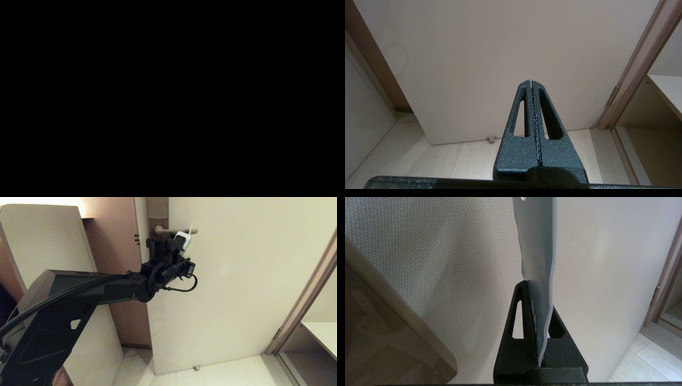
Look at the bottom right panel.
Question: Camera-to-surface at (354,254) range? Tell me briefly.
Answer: 0.089 m or so.

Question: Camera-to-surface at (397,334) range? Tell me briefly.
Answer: 0.110 m or so.

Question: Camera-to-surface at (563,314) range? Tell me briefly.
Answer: 0.283 m or so.

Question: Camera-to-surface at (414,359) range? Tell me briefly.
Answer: 0.123 m or so.

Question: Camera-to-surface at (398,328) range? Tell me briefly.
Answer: 0.110 m or so.

